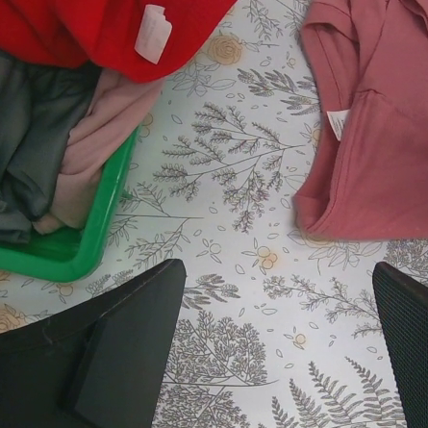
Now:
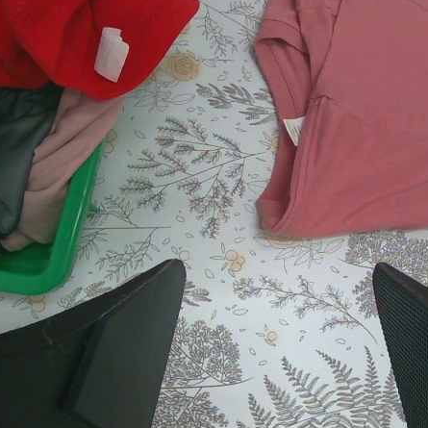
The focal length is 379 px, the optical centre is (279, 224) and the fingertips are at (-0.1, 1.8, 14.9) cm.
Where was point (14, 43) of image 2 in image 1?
[54, 19]
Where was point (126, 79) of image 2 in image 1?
[167, 60]
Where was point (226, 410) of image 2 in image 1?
[248, 411]
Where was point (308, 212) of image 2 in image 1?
[347, 212]
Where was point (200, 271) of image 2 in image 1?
[230, 266]
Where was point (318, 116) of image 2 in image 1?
[364, 112]
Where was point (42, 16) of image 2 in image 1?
out of view
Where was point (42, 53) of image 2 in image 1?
[82, 30]
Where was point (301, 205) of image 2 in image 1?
[341, 205]
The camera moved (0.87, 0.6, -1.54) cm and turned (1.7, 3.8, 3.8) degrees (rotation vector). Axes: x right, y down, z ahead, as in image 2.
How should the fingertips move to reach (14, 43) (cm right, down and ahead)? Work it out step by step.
Same point in image 1: (54, 19)
Lens distortion: small
Corrected for the turn = (54, 19) rotated by (-1.7, -3.8, -3.8) degrees = (9, 41)
Disparity in x = 9 - 14 = -5 px, too small to triangulate
Depth ≈ 19.5 cm
Right of the camera ≈ -13.8 cm
Down from the camera ≈ -9.5 cm
Offset = (right, down, depth) - fingertips = (-13.8, -9.5, 19.5) - (-0.1, 1.8, 14.9) = (-13.7, -11.3, 4.6) cm
If I closed now, would that point be between the fingertips? no
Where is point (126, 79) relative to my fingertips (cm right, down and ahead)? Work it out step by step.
Same point in image 1: (167, 60)
Lens distortion: small
Corrected for the turn = (167, 60) rotated by (-1.7, -3.8, -3.8) degrees = (130, 78)
Disparity in x = 130 - 126 = 4 px, too small to triangulate
Depth ≈ 22.8 cm
Right of the camera = (x - centre x) · depth / focal length = (126 - 279) · 22.8 / 379 = -9.2 cm
Down from the camera = (y - centre y) · depth / focal length = (79 - 224) · 22.8 / 379 = -8.7 cm
Offset = (right, down, depth) - fingertips = (-9.2, -8.7, 22.8) - (-0.1, 1.8, 14.9) = (-9.1, -10.5, 7.9) cm
If I closed now, would that point be between the fingertips? no
